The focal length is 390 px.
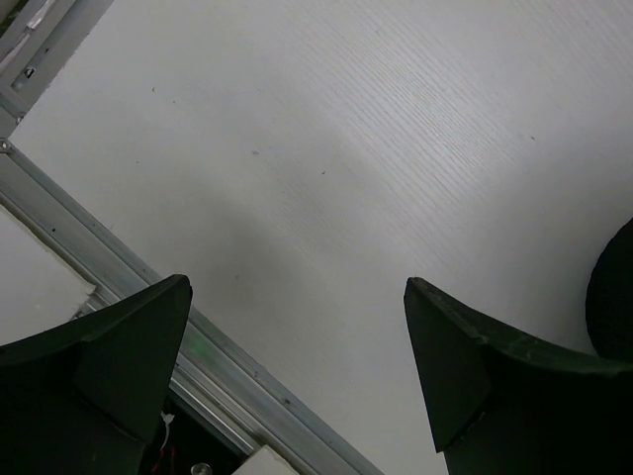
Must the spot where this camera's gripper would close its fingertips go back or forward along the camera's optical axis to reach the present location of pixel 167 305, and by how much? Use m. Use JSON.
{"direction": "back", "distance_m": 0.022}

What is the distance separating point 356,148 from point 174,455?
0.323m

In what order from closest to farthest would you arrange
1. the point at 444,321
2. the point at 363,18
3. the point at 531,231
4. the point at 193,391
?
the point at 444,321
the point at 363,18
the point at 531,231
the point at 193,391

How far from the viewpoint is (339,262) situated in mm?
325

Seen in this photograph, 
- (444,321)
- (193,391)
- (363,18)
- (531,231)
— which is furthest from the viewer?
(193,391)

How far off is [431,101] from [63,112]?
292mm

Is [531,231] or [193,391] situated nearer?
[531,231]

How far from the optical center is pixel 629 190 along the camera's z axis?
306 mm

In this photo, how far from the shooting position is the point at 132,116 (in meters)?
0.308

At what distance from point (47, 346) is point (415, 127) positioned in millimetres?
285

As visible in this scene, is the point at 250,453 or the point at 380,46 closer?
the point at 380,46

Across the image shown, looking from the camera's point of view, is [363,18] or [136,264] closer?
[363,18]

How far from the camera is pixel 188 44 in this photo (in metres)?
0.296

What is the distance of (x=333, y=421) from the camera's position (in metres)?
0.355

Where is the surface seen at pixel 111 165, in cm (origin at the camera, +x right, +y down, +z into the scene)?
(-16.2, -6.2, 31.6)

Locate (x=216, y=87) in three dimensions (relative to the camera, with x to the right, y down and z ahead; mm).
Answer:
(-72, -120, 301)

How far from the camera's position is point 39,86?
1.021 feet

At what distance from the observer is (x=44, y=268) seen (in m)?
0.326

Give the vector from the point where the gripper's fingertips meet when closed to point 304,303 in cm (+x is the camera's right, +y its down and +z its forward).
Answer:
(0.1, 3.6, 18.4)

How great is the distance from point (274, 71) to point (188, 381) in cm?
27.8

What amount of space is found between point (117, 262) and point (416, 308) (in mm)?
288

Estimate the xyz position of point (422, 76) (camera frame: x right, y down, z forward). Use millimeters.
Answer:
(87, -126, 295)

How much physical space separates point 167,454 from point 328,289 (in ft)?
0.721

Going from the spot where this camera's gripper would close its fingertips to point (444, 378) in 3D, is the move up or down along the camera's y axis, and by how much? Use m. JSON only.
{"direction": "down", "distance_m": 0.021}

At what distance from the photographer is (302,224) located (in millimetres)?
320

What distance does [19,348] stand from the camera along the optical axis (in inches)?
3.06

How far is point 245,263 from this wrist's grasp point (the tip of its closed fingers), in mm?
185
